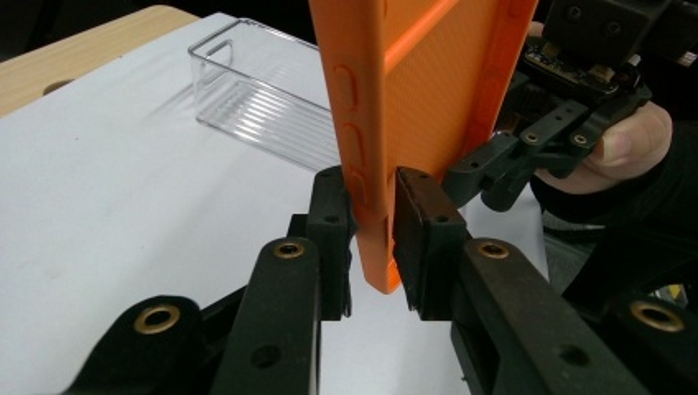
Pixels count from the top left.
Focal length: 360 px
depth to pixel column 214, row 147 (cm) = 34.1
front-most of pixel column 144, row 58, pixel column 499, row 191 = pixel column 499, row 191
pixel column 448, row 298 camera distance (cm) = 8.3
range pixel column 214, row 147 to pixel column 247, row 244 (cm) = 11.5
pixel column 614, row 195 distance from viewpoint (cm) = 24.5
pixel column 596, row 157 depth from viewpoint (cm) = 17.1
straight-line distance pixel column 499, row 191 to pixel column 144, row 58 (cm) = 40.2
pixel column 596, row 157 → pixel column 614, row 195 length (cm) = 10.0
